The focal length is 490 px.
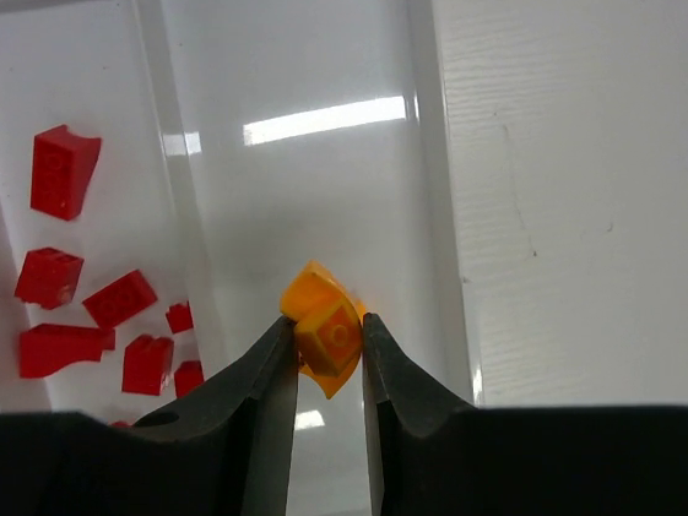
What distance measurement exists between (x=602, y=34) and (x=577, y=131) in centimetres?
4.2

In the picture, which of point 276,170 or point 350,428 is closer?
point 276,170

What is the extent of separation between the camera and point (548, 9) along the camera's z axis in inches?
8.03

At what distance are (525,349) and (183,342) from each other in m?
0.16

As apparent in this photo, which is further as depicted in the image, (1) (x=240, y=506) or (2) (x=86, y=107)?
(2) (x=86, y=107)

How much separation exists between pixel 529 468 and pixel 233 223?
0.618ft

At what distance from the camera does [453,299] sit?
0.707 ft

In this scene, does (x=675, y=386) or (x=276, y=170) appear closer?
(x=276, y=170)

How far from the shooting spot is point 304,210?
0.685 ft

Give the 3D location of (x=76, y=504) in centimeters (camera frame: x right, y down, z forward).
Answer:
(-1.9, 1.8, 3.5)

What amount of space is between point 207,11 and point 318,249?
106 mm

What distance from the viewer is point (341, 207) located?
21.0 cm

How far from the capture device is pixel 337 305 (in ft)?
0.45

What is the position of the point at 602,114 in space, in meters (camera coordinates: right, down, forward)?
(0.115, -0.064, 0.213)

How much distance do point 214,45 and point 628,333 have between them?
22.8 cm

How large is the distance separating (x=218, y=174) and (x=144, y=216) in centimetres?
3.6

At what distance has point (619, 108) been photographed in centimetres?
21.3

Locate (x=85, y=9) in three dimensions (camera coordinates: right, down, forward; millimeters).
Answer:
(-102, -98, 191)

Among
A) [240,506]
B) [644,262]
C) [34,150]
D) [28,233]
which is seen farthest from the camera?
[644,262]

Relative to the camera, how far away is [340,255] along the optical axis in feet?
0.70

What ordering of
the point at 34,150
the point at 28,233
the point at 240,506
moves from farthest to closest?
the point at 28,233 > the point at 34,150 > the point at 240,506

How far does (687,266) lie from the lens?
0.23m

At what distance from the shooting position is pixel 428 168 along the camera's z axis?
0.21 meters
